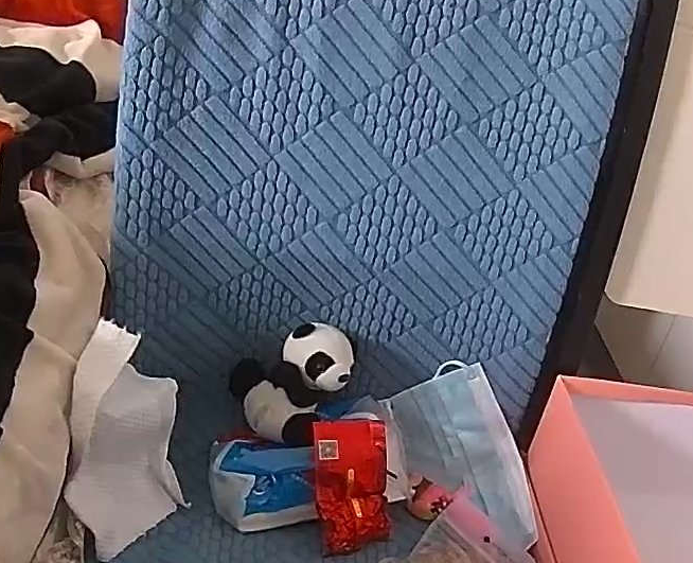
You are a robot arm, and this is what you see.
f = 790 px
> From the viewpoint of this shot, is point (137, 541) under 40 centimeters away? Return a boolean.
False
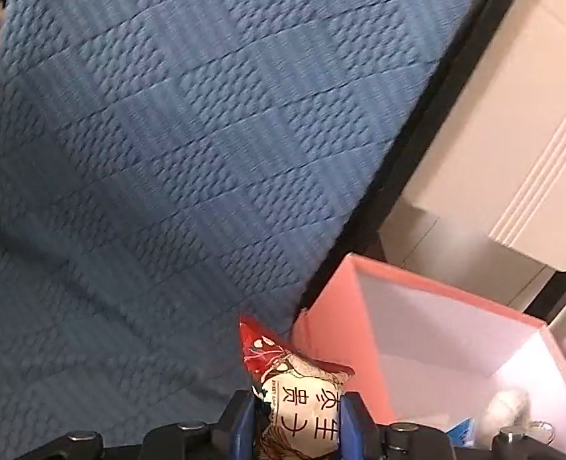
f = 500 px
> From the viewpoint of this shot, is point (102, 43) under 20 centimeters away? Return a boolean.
False
